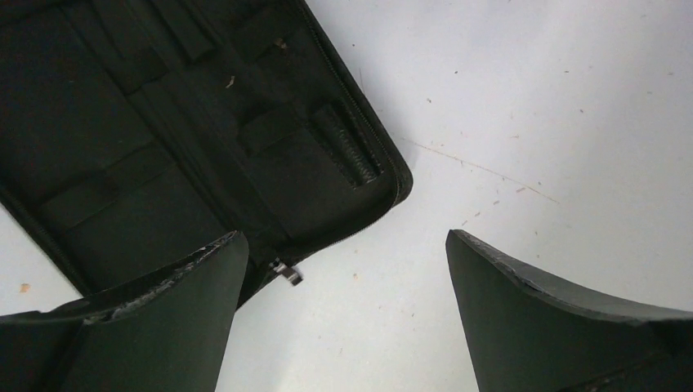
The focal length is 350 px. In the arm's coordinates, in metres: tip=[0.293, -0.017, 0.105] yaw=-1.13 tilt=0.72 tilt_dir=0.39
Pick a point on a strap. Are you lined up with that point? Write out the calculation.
Strap: pixel (92, 195)
Going straight down, the gripper lands at: (340, 205)
Offset right in the picture: about -0.155 m
Offset up in the picture: about 0.010 m
Picture right, in the arm's axes = (cos(yaw), sin(yaw)) = (cos(-1.13), sin(-1.13)) = (0.427, -0.904)
Picture up, in the arm's axes = (-sin(yaw), cos(yaw)) = (0.904, 0.427)
Move = offset right * picture right + offset up * picture up = -0.155 * (0.427, -0.904) + 0.010 * (0.904, 0.427) = (-0.057, 0.144) m
Goal = tip + move = (0.293, -0.017) + (-0.057, 0.144) = (0.236, 0.127) m
Distance to move = sqrt((-0.057)^2 + 0.144^2) = 0.155 m
Lined up (within 0.02 m)? 0.155 >= 0.02, so no
